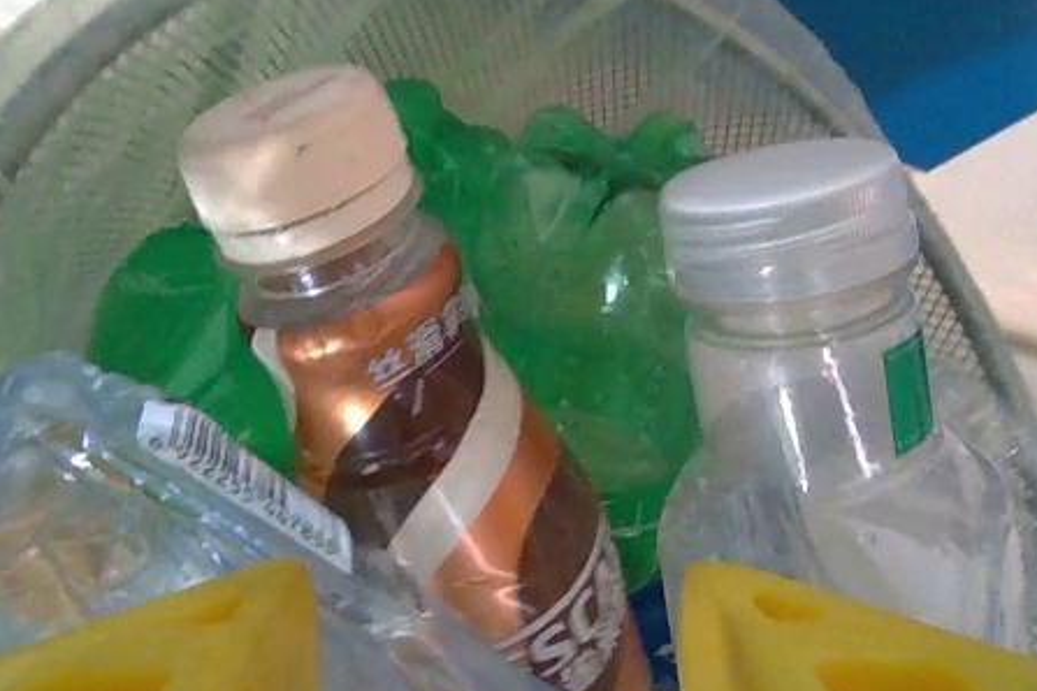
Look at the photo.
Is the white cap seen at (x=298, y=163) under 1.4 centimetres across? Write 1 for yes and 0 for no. 0
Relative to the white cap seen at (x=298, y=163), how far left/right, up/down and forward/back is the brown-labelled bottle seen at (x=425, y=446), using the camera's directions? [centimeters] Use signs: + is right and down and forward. [1.8, 4.3, 1.2]
